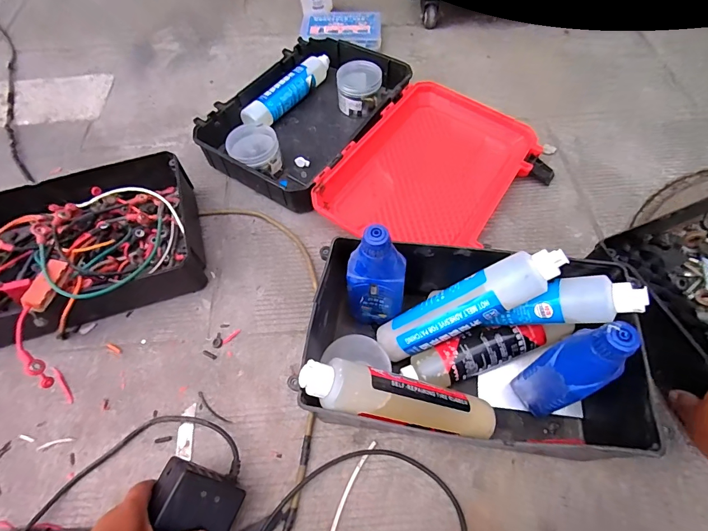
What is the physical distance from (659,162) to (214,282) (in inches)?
30.98

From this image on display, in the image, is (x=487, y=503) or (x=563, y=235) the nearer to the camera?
(x=487, y=503)

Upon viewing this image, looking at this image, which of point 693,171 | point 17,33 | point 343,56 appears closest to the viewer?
point 693,171

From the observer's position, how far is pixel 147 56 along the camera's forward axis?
88.3 centimetres

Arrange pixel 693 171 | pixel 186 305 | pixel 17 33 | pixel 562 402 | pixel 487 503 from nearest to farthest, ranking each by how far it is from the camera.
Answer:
1. pixel 562 402
2. pixel 487 503
3. pixel 186 305
4. pixel 693 171
5. pixel 17 33

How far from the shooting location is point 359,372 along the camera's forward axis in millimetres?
367

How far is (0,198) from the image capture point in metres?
0.57

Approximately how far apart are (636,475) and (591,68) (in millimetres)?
800

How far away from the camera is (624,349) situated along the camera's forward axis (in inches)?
12.21

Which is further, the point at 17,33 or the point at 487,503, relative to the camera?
the point at 17,33

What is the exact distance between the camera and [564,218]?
24.21 inches

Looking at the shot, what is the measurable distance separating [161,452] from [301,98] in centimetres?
64.3

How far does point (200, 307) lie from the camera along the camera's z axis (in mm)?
551

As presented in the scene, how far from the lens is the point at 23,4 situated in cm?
106.5

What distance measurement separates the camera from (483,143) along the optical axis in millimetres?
701

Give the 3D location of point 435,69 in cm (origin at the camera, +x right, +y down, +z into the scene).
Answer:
(17.5, -42.1, 82.1)

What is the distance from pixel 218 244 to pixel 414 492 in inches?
17.43

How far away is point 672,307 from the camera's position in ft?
1.47

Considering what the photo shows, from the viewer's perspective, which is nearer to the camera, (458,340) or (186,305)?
(458,340)

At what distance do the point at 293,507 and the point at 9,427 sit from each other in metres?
0.37

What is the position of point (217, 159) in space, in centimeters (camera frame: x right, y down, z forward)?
(-23.2, -18.1, 65.1)

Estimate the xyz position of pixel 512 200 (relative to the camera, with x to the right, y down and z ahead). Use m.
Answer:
(0.265, -0.108, 0.637)

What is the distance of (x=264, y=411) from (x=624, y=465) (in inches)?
16.99
